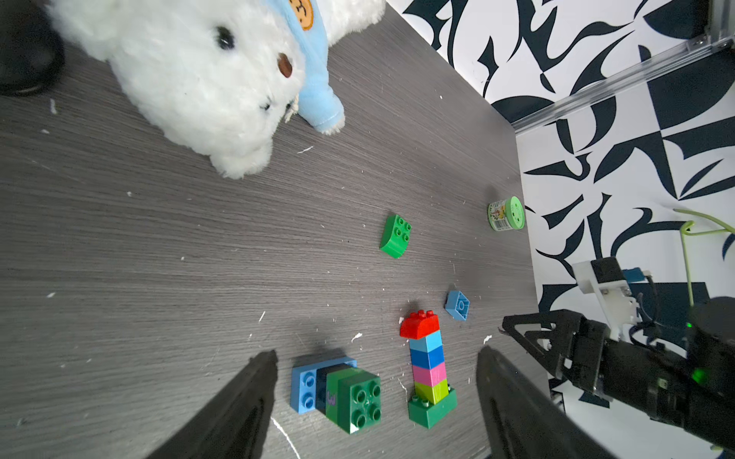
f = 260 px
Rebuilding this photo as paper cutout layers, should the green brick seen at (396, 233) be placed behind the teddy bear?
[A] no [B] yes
B
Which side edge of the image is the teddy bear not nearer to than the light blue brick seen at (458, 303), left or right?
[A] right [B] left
A
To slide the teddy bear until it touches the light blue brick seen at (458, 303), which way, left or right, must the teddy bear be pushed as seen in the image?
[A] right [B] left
A
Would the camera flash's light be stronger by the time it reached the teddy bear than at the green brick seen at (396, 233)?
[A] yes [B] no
A
